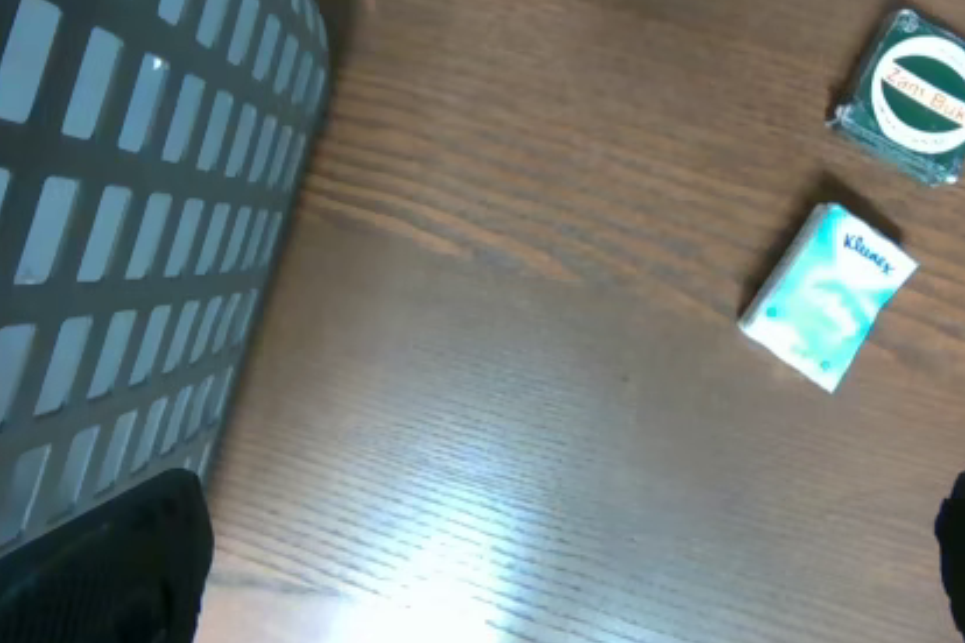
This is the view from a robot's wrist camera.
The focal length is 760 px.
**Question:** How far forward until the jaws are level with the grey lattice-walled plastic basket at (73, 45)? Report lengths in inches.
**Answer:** 4.0

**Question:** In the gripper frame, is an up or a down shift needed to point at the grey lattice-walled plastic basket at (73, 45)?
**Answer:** up

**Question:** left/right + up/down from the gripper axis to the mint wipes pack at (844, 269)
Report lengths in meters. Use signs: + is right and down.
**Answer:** 0.127, 0.090

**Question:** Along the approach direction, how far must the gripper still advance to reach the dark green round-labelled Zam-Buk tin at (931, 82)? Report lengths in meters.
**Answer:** 0.286

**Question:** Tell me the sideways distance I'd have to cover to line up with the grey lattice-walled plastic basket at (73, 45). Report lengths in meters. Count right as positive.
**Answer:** -0.111

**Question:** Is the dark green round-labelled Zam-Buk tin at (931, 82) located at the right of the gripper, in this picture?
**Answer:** yes

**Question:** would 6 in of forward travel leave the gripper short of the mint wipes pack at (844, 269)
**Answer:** yes

